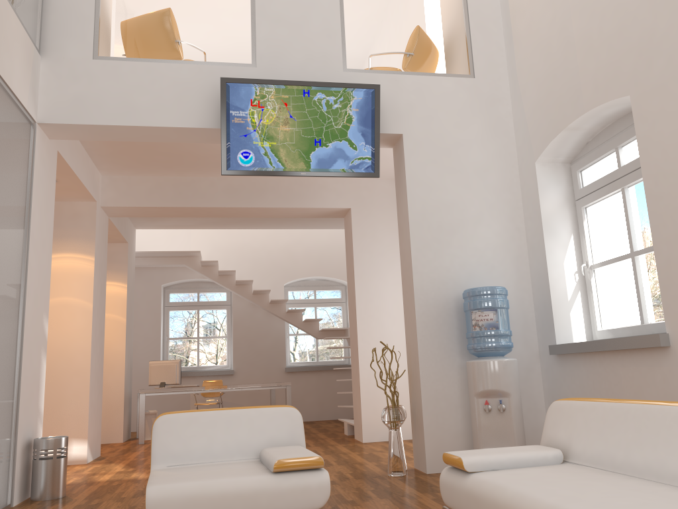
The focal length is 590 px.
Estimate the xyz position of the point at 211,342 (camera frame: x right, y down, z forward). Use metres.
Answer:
(-2.82, 1.96, 12.99)

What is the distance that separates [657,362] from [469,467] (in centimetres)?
178

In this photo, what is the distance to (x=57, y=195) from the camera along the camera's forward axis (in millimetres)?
6727

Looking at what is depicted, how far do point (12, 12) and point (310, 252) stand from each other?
7731 millimetres

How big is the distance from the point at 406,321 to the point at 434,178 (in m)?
1.34

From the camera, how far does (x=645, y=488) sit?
7.26 feet

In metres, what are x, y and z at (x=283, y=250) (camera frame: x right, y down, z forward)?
(-1.09, -0.07, 11.56)

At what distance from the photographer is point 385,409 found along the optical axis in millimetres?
4925

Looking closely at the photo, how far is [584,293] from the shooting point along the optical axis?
16.7 ft

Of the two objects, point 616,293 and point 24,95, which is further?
point 616,293

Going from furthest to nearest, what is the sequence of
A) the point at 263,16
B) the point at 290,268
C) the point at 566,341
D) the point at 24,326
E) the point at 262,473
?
1. the point at 290,268
2. the point at 263,16
3. the point at 566,341
4. the point at 24,326
5. the point at 262,473

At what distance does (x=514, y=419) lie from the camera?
461 cm

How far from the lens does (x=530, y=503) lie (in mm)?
2199

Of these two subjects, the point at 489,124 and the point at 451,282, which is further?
the point at 489,124

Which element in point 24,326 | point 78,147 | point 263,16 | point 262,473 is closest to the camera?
point 262,473

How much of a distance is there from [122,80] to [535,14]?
3.69m

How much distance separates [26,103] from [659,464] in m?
4.83

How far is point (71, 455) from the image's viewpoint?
643 cm

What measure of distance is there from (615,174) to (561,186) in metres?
0.63

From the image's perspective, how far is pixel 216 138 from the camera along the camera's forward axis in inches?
211

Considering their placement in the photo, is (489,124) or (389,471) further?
(489,124)

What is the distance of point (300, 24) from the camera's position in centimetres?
549

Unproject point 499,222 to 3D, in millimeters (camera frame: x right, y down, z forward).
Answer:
(1486, -297, 5434)
